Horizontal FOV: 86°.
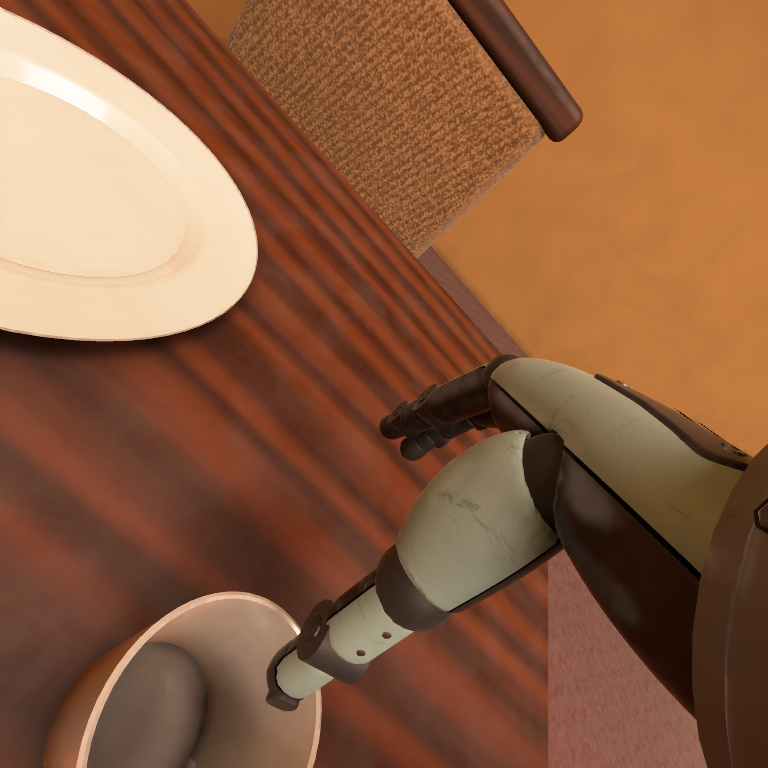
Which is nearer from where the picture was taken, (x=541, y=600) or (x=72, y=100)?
(x=72, y=100)

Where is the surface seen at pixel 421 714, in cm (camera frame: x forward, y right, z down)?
(24.7, 2.3, 19.9)

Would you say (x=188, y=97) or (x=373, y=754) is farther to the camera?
(x=188, y=97)

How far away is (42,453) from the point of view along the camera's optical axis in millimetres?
186

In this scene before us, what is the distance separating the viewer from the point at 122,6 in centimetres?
39.9

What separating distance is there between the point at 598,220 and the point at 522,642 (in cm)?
258.1

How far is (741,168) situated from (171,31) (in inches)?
104.95

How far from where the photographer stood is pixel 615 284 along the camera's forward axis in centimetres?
251.1

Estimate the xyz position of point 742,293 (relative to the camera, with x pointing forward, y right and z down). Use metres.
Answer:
(2.328, 2.037, -0.514)

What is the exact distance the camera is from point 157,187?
30.6 centimetres

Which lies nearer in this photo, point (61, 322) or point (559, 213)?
point (61, 322)

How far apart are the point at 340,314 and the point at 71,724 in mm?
323

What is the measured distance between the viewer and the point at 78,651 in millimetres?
163

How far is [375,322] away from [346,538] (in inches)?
8.89

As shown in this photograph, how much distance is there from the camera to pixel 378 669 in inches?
9.55

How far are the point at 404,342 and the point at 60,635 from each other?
0.350 metres

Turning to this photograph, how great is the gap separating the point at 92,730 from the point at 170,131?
1.253 feet

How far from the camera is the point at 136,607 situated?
0.596ft

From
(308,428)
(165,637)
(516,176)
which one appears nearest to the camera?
(165,637)

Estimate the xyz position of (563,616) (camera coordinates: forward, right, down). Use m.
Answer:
(1.692, 0.741, 0.960)

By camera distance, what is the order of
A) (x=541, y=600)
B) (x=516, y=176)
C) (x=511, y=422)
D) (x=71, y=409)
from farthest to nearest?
(x=516, y=176), (x=541, y=600), (x=71, y=409), (x=511, y=422)

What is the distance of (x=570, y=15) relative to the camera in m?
1.940

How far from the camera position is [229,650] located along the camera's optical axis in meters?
0.163
